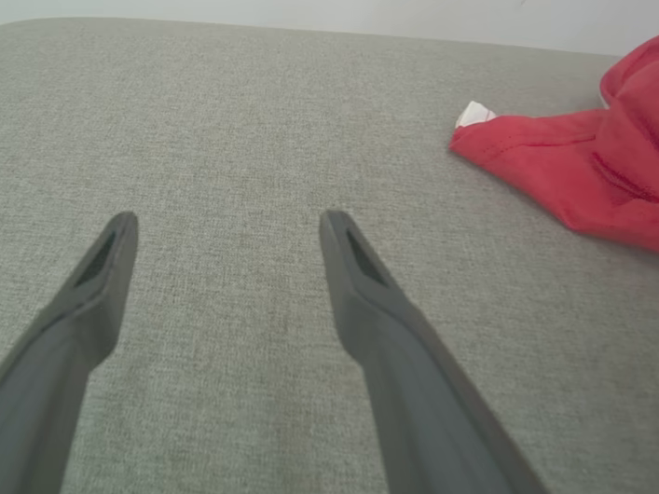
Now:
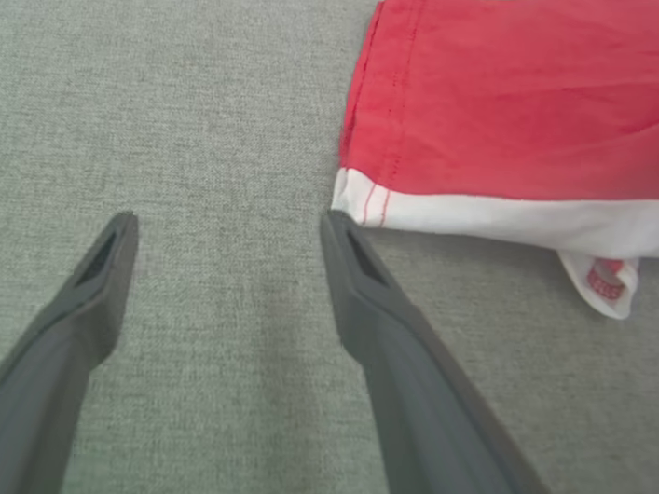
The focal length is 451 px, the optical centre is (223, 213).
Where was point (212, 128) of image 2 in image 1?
hidden
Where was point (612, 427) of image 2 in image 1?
out of view
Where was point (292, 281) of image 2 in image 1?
hidden
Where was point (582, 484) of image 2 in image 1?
out of view
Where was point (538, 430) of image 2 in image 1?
out of view
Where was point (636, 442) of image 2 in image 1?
out of view
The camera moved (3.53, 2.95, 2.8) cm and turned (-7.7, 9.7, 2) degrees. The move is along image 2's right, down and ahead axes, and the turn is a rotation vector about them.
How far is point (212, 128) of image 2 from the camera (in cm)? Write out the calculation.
Same point in image 1: hidden, so can't triangulate
Depth ≈ 17.1 cm
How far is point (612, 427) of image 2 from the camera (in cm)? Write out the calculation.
Same point in image 1: out of view, so can't triangulate
Depth ≈ 12.8 cm
